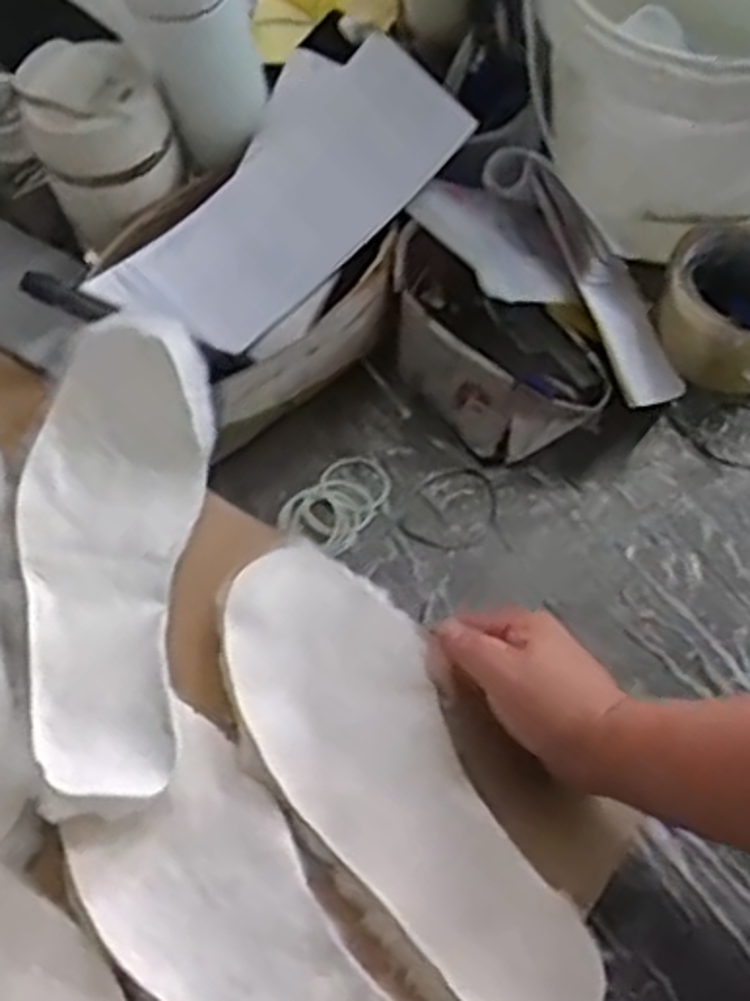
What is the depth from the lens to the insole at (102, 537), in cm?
56.4
